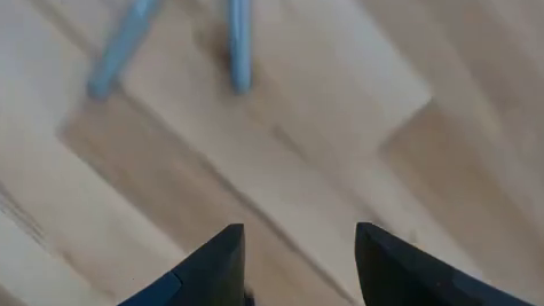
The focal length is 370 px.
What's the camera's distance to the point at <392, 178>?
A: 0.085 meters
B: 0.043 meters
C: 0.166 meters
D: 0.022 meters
C
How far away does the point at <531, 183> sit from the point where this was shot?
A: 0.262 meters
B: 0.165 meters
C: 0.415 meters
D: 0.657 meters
B
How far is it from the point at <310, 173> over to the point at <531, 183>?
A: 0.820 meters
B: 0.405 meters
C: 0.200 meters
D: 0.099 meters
D
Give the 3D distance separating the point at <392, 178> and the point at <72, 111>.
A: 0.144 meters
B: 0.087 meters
A
